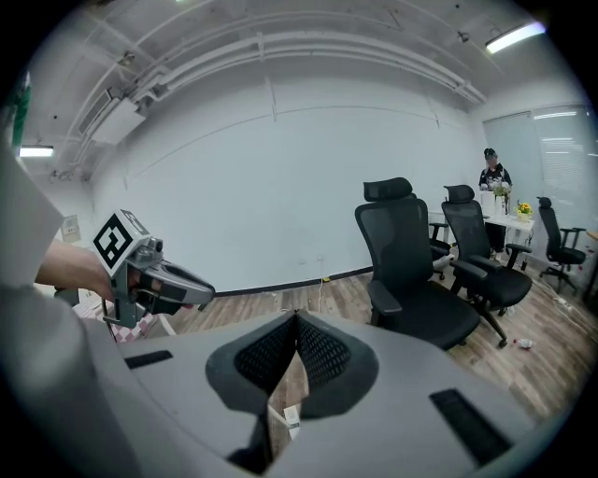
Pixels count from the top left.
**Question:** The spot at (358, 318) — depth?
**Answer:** 1.110 m.

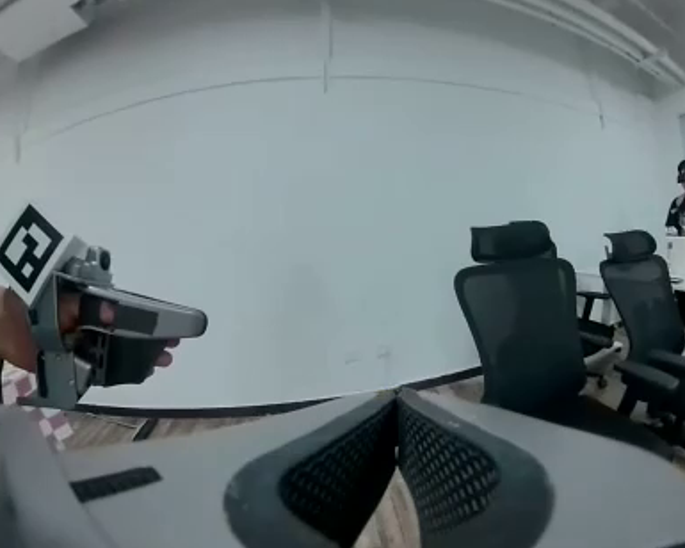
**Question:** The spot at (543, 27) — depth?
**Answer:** 1.358 m.

